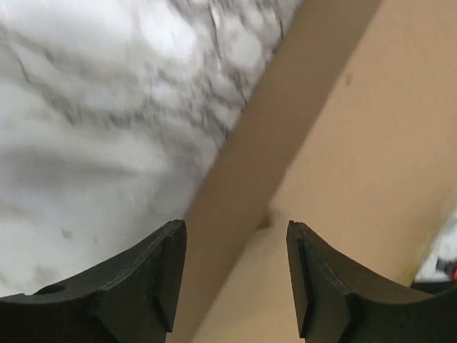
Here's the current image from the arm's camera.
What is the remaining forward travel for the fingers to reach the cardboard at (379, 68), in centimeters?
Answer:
6.5 cm along the approach axis.
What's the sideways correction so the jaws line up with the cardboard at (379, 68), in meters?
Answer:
Roughly 0.070 m to the right.
